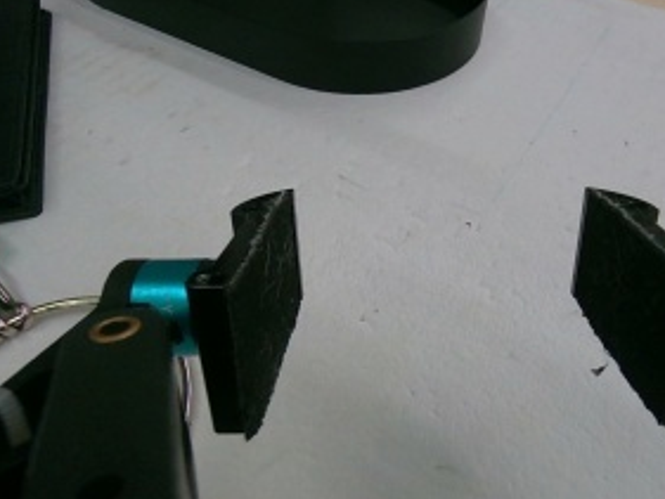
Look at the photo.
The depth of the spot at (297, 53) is 26.5 centimeters.
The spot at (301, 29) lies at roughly 31.9 centimeters from the camera.
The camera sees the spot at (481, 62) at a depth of 29.1 centimeters.
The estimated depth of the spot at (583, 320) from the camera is 17.4 centimeters.
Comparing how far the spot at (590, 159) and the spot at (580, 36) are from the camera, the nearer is the spot at (590, 159).
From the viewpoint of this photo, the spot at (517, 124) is 25.1 centimeters away.
